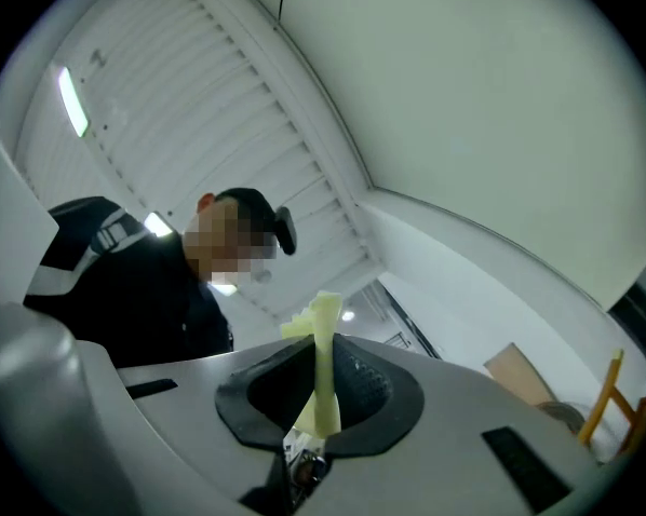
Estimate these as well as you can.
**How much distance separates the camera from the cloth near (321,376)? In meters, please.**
I'd say 0.09 m.

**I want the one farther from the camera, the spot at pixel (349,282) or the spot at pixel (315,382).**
The spot at pixel (349,282) is the farther one.

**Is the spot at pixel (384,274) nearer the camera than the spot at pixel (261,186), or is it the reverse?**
The spot at pixel (261,186) is nearer the lens.

